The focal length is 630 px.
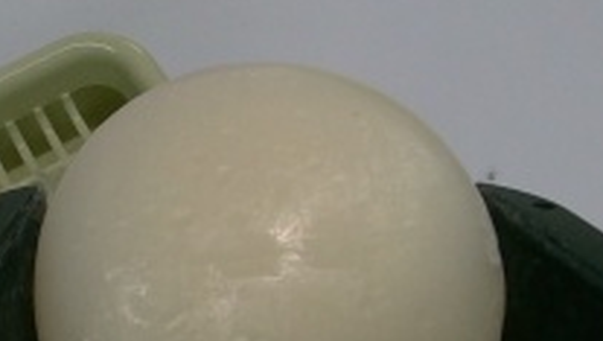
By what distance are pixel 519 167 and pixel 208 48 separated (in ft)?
0.34

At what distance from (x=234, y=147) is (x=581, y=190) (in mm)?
154

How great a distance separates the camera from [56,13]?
0.689 ft

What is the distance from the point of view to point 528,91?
8.56 inches

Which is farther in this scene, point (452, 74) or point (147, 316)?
point (452, 74)

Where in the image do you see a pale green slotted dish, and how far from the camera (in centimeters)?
(10,138), 16.7 centimeters

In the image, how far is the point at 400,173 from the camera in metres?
0.08

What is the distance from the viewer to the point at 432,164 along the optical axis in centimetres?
8.5

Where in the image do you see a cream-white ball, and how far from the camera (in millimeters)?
[269,289], 72 millimeters

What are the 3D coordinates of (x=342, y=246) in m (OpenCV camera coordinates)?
(0.004, 0.009, 0.075)

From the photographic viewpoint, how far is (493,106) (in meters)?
0.21

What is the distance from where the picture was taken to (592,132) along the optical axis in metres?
0.21

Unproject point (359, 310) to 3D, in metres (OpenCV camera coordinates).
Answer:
(0.006, 0.016, 0.073)

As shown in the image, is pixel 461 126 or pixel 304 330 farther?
pixel 461 126

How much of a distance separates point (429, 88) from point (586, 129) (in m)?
0.05

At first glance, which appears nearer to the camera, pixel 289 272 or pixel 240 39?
pixel 289 272

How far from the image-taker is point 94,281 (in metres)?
0.07

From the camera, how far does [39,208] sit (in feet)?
0.28

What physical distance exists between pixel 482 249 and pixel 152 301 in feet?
0.14
